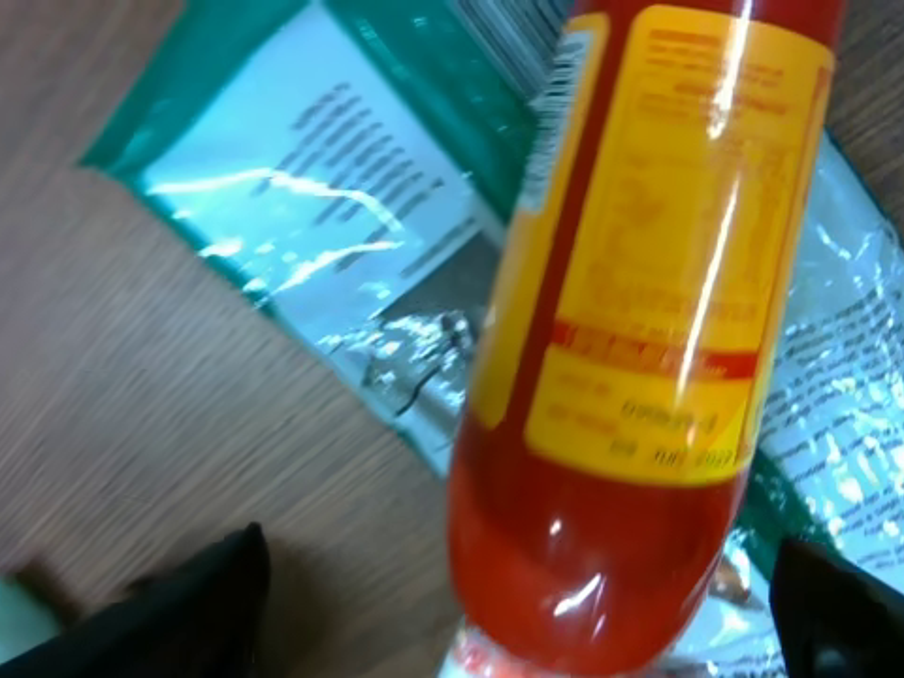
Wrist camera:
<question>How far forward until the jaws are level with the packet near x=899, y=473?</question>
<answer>2.0 inches</answer>
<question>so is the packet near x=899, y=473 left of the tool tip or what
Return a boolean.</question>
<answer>false</answer>
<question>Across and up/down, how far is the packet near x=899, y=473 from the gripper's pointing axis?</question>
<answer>3.6 inches to the right and 0.8 inches down</answer>
